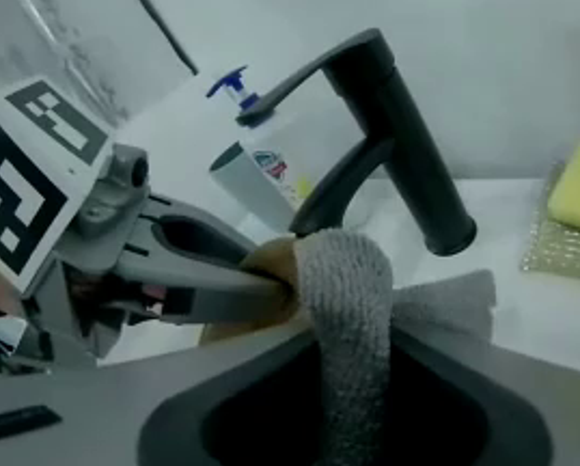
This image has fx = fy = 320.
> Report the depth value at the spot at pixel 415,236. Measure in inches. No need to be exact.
about 11 in
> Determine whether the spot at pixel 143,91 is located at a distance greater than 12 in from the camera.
yep
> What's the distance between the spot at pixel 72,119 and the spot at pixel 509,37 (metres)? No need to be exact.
about 0.28 m
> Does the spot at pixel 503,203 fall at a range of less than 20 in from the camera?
yep
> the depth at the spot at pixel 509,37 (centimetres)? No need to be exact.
about 16 cm
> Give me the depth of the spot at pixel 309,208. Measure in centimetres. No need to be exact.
about 18 cm
